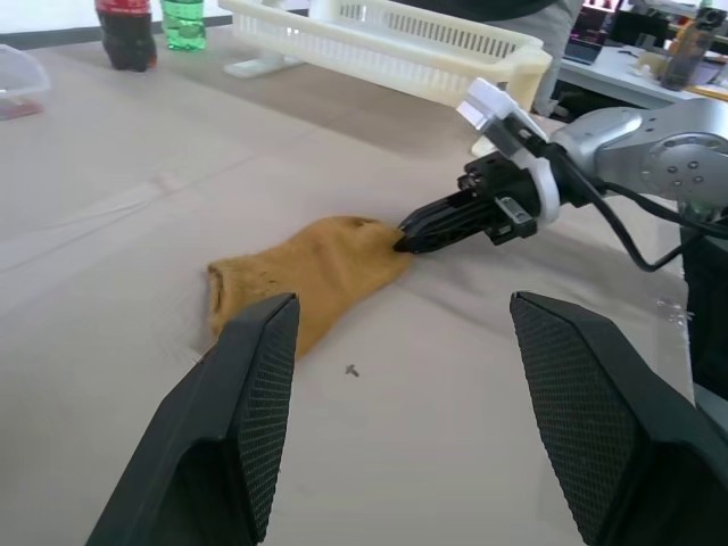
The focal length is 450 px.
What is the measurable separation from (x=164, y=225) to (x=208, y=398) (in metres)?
0.271

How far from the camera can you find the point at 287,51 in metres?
0.506

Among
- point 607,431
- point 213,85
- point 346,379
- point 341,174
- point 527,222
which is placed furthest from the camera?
point 213,85

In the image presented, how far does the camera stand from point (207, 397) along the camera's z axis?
0.065 m

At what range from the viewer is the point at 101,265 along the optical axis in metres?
0.266

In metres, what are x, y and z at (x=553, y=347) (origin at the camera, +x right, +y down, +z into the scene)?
(0.036, 0.014, 0.084)

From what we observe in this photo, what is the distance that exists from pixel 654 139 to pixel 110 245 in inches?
13.87

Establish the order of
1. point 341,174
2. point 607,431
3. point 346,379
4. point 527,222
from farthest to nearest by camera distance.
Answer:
point 341,174
point 527,222
point 346,379
point 607,431

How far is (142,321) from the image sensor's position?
23.7cm

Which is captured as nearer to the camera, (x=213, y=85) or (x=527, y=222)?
(x=527, y=222)

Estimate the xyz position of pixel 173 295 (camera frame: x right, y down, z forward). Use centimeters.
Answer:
(-10.8, 1.3, 25.5)

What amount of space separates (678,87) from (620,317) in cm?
109.8

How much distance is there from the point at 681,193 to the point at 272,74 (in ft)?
1.715

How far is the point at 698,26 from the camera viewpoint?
3.371 ft

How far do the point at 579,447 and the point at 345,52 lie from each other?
0.480 m

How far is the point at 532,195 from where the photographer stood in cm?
29.6

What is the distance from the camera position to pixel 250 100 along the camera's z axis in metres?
0.529

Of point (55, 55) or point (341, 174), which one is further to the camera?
point (55, 55)

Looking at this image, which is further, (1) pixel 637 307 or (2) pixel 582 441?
(1) pixel 637 307

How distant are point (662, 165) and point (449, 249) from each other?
146 millimetres

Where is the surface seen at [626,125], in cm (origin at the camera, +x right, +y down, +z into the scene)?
(18.1, -10.1, 30.6)

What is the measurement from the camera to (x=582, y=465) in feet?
0.236

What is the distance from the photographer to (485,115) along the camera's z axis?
0.271 metres
